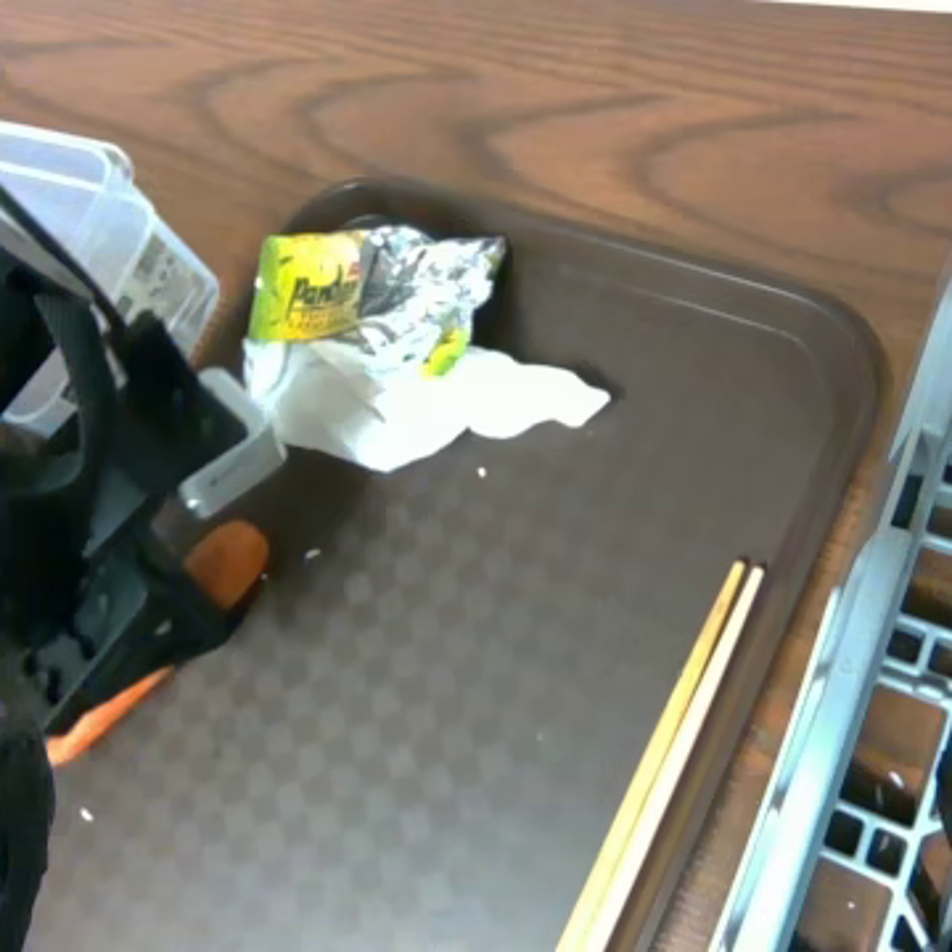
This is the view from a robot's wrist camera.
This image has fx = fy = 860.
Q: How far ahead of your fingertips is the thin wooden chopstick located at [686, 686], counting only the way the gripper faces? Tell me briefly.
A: 18.6 centimeters along the approach axis.
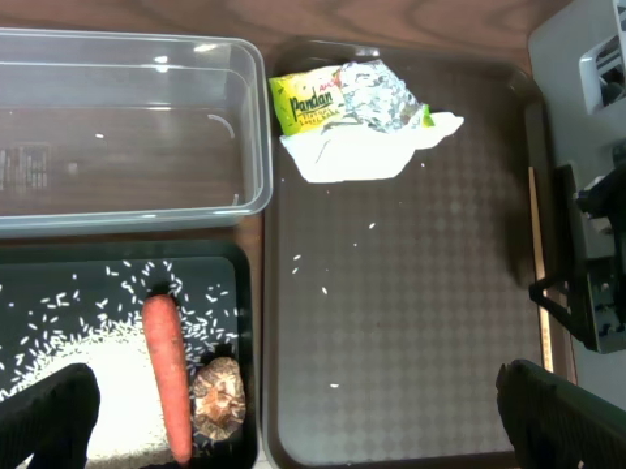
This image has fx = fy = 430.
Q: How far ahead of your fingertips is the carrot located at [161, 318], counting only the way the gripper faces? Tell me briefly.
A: 19.8 centimeters along the approach axis.
